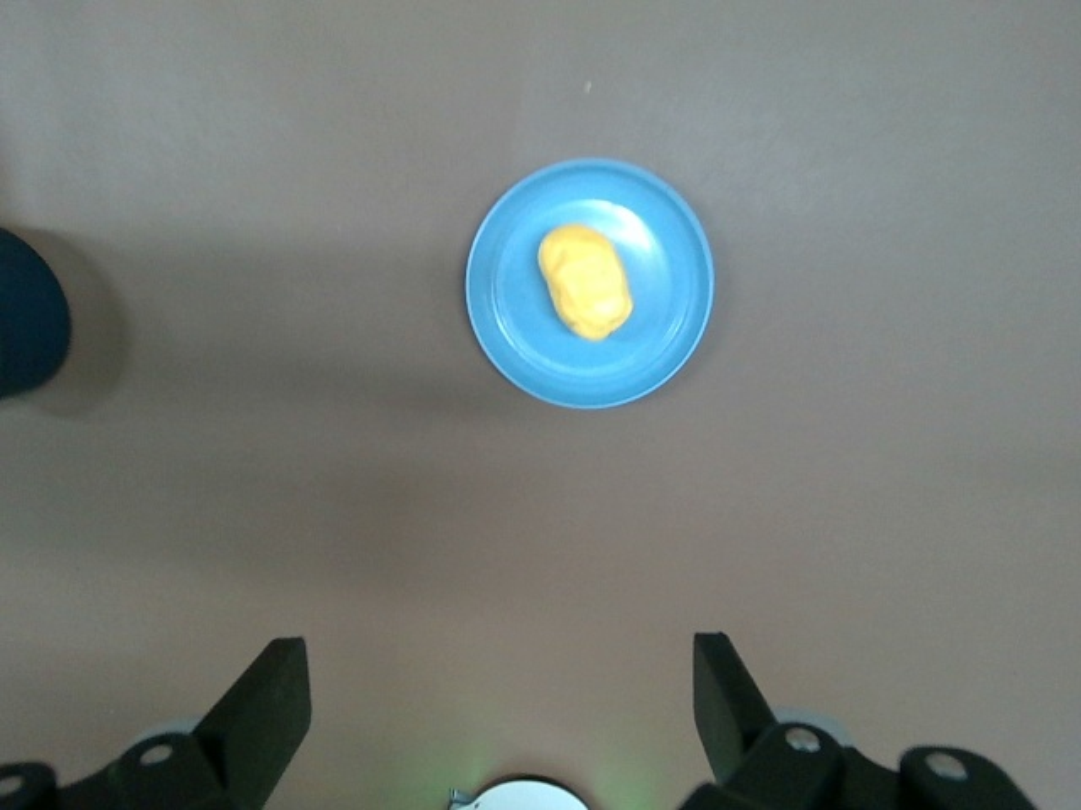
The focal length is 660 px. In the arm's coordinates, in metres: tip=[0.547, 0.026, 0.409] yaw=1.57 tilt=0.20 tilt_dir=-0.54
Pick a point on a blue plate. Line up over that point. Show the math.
Blue plate: pixel (568, 370)
Where the gripper would land: (576, 343)
Gap right in the image ≈ -0.006 m
Gap up in the image ≈ -0.023 m
Image right, in the arm's axes = (cos(yaw), sin(yaw)) = (cos(1.57), sin(1.57)) = (0.001, 1.000)
Image up, in the arm's axes = (-sin(yaw), cos(yaw)) = (-1.000, 0.001)
Move = gap right · image right + gap up · image up = -0.006 · (0.001, 1.000) + (-0.023) · (-1.000, 0.001) = (0.023, -0.006) m
Goal = tip + move = (0.547, 0.026) + (0.023, -0.006) = (0.570, 0.020) m
Length of the move = √(0.023² + (-0.006)²) = 0.024 m
Already lined up (within 0.02 m)? 0.024 ≥ 0.02, so no
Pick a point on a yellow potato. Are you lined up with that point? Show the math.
Yellow potato: pixel (580, 262)
Where the gripper would land: (576, 343)
Gap right in the image ≈ 0.005 m
Gap up in the image ≈ 0.070 m
Image right, in the arm's axes = (cos(yaw), sin(yaw)) = (cos(1.57), sin(1.57)) = (0.001, 1.000)
Image up, in the arm's axes = (-sin(yaw), cos(yaw)) = (-1.000, 0.001)
Move = gap right · image right + gap up · image up = 0.005 · (0.001, 1.000) + 0.070 · (-1.000, 0.001) = (-0.070, 0.005) m
Goal = tip + move = (0.547, 0.026) + (-0.070, 0.005) = (0.477, 0.031) m
Length of the move = √((-0.070)² + 0.005²) = 0.070 m
Lined up (within 0.02 m)? 0.070 ≥ 0.02, so no
